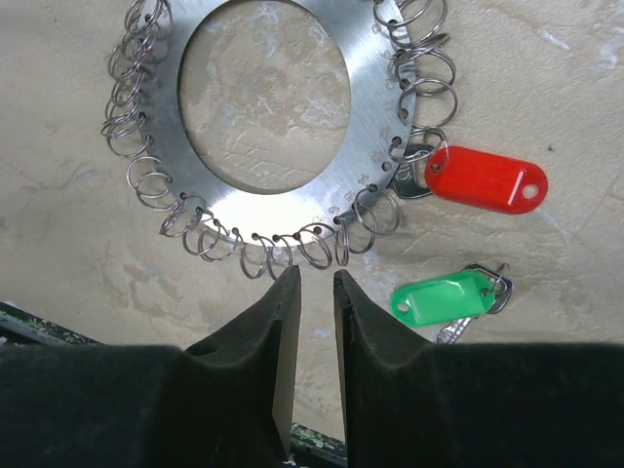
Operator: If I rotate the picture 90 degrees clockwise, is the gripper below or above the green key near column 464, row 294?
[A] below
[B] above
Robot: [B] above
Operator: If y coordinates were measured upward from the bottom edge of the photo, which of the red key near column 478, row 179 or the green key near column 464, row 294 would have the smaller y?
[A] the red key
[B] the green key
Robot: [B] the green key
